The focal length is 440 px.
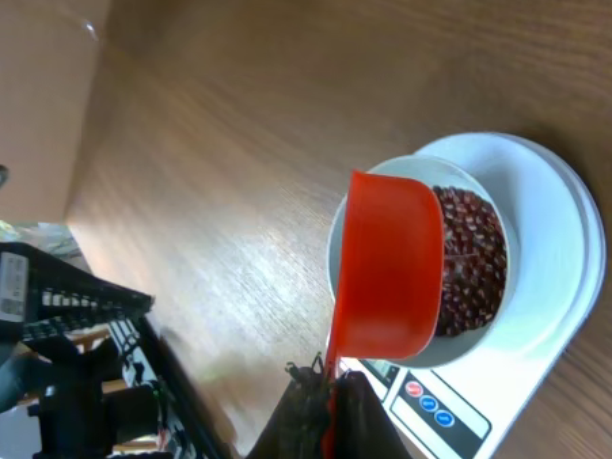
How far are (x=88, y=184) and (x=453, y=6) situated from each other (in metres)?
0.767

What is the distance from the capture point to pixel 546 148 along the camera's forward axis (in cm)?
25.5

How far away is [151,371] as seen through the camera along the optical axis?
597mm

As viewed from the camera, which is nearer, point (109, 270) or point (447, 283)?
point (447, 283)

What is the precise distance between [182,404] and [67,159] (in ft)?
2.017

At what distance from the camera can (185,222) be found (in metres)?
0.600

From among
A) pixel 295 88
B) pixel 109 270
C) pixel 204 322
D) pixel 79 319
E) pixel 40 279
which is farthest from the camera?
pixel 109 270

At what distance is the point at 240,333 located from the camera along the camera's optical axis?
501 mm

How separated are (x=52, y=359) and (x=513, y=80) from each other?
582mm

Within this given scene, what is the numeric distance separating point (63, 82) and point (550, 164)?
0.889 m

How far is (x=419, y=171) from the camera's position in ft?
0.858

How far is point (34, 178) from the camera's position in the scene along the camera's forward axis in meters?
0.918

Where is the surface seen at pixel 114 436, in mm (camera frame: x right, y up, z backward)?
(-218, -237, -518)

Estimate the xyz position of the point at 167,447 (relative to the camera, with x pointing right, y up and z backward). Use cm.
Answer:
(-16.9, -26.8, -55.2)

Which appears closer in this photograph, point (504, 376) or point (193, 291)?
point (504, 376)

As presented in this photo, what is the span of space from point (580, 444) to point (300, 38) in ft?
1.353

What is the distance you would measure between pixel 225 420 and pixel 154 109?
0.454m

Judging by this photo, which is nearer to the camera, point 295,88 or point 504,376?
point 504,376

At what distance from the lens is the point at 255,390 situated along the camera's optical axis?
47.9cm

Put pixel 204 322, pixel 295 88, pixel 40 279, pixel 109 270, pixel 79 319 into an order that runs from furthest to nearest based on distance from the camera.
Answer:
pixel 109 270
pixel 204 322
pixel 295 88
pixel 79 319
pixel 40 279

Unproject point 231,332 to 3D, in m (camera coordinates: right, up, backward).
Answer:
(-0.085, -0.118, -0.514)

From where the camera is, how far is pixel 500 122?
29.3cm

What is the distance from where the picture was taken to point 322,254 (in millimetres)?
413
